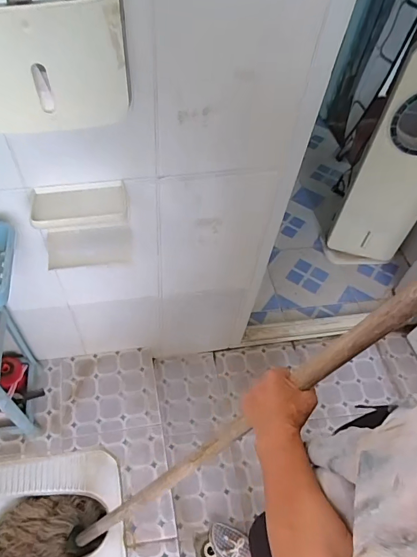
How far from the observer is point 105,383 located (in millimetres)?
1217

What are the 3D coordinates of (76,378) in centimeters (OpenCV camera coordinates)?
(-43.6, 33.2, 121.9)

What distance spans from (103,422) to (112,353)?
234 millimetres

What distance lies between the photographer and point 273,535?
33.8 cm

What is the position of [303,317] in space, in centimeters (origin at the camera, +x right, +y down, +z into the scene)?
(34.7, 15.5, 151.8)

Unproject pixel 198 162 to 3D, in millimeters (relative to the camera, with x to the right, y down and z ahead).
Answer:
(-24, -217, 776)

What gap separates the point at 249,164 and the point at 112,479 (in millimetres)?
897

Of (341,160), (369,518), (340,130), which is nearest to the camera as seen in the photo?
(369,518)

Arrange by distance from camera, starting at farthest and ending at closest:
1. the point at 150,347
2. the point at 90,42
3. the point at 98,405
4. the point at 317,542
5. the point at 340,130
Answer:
the point at 340,130, the point at 150,347, the point at 98,405, the point at 90,42, the point at 317,542

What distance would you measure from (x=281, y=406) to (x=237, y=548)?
759 mm

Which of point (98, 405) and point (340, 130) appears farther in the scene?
point (340, 130)

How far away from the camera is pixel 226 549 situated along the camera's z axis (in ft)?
3.341

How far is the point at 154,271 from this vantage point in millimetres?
998

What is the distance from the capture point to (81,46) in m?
0.449

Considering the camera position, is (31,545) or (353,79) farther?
(353,79)

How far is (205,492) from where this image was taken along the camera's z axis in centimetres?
113.5

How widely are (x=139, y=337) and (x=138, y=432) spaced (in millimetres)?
296

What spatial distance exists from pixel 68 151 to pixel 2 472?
0.924m

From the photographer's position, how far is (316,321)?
4.948 feet

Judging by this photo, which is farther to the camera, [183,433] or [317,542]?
[183,433]

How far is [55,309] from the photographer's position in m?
1.051

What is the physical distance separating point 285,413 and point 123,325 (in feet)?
2.506

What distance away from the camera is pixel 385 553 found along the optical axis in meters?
0.188
